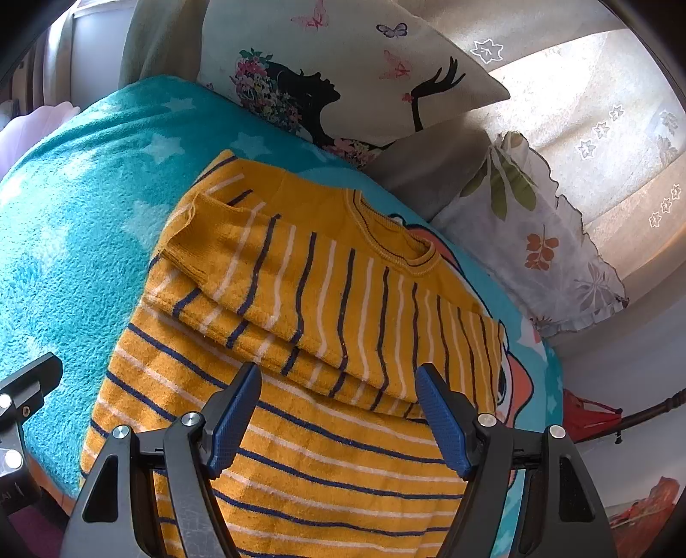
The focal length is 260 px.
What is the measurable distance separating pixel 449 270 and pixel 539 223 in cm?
17.2

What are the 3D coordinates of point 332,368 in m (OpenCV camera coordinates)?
(-0.004, 0.055, 0.199)

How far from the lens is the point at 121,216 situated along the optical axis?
0.579 feet

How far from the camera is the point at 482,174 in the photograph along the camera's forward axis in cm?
31.4

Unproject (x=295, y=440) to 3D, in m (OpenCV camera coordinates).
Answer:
(-0.032, 0.106, 0.172)

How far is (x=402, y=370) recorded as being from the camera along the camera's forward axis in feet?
0.772

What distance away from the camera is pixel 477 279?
419mm

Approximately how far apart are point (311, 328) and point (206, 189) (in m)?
0.152

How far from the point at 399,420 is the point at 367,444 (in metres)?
0.044

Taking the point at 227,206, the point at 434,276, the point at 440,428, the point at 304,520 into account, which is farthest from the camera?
the point at 434,276

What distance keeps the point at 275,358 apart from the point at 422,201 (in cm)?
37.9

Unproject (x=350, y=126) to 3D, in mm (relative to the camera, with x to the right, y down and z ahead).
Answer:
(16, -215, 286)

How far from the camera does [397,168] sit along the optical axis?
402mm

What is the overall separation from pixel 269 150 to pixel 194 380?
287mm

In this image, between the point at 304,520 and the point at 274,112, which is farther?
the point at 274,112

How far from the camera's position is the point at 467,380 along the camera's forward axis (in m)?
0.258

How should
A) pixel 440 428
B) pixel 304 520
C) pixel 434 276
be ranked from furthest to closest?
pixel 434 276 > pixel 304 520 > pixel 440 428

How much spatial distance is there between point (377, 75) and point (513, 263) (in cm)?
36.7

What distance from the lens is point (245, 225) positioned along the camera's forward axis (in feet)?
0.689

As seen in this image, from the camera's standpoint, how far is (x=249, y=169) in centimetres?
24.2

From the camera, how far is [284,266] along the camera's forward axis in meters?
0.218

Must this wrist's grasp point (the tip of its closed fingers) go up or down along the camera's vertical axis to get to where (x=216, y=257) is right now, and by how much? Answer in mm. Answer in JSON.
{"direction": "up", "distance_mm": 65}

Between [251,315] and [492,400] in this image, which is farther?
[492,400]

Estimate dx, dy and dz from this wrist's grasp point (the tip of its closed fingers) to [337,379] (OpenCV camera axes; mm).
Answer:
(-2, 28, 68)

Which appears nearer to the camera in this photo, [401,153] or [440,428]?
[440,428]

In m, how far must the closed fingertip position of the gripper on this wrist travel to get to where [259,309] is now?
0.080

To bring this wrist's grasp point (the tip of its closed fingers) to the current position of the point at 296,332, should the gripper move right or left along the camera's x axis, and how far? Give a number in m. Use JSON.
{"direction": "left", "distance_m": 0.031}
